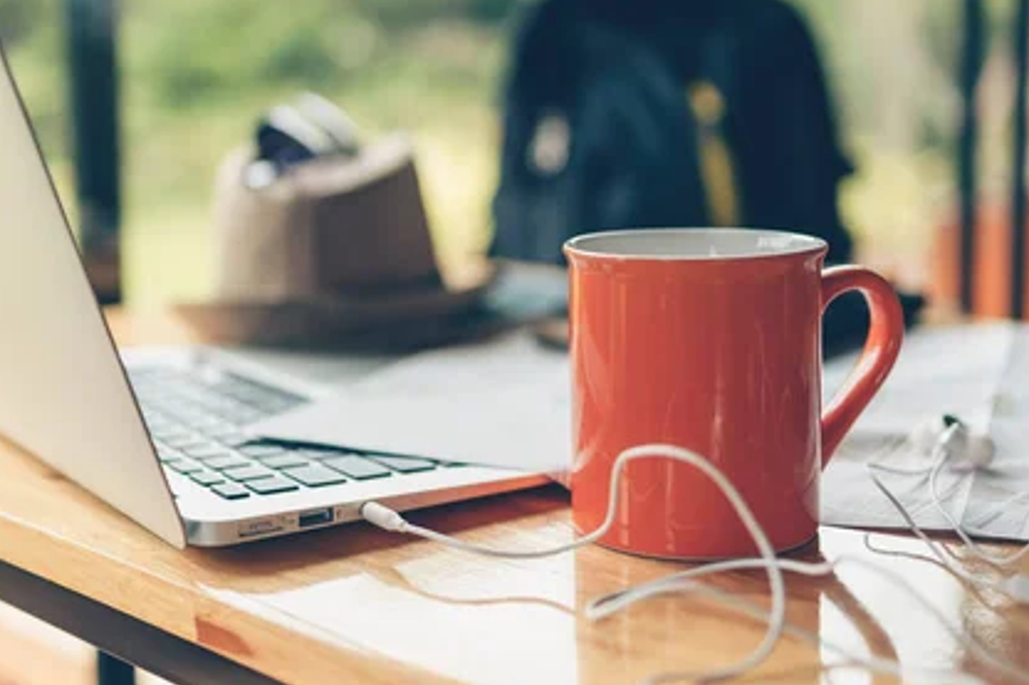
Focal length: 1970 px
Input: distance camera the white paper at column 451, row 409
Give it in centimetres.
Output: Roughly 83.3 centimetres
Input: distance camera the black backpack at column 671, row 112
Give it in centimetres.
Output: Roughly 151.2 centimetres
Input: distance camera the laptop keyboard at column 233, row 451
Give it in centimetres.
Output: Roughly 77.2 centimetres
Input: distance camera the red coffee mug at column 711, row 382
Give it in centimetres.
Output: Roughly 67.6 centimetres
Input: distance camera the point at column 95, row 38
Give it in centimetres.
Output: Roughly 150.8 centimetres
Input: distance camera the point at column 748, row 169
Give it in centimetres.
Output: Roughly 156.2 centimetres
